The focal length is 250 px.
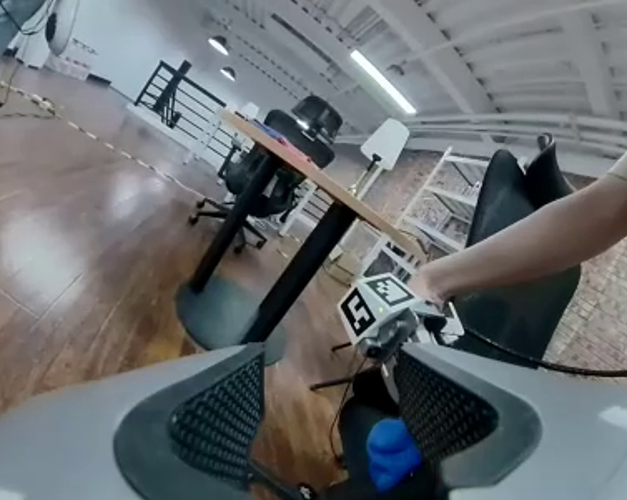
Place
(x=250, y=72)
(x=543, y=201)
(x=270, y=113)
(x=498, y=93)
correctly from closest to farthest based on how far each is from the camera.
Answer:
(x=543, y=201) → (x=270, y=113) → (x=498, y=93) → (x=250, y=72)

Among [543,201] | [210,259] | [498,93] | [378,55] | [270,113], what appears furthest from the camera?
[378,55]

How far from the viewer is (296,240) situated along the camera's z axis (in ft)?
10.87

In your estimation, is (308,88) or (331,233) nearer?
(331,233)

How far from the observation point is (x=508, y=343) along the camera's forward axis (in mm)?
474

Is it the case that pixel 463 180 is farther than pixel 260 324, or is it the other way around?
pixel 463 180

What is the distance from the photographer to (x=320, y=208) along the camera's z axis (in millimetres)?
5367

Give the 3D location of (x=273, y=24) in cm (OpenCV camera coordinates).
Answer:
(-81.8, -416.6, 359.5)

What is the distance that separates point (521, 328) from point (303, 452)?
768mm

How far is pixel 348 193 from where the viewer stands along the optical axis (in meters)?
0.54

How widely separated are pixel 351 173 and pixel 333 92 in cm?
193.9

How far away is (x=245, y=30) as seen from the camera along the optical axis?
4145mm

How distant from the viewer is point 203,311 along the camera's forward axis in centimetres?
106.4

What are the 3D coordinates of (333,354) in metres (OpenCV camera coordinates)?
(0.110, 0.610, 1.405)

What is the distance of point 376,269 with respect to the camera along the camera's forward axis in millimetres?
3615

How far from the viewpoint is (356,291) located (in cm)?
32.4

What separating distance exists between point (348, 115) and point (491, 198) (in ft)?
18.28

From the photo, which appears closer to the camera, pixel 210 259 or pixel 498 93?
pixel 210 259

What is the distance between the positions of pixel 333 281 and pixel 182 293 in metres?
1.80

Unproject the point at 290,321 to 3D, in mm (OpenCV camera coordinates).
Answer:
(-137, 419, 1450)

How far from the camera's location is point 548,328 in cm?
49.6

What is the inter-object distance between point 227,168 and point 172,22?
207.04 inches

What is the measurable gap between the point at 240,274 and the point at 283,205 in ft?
1.95
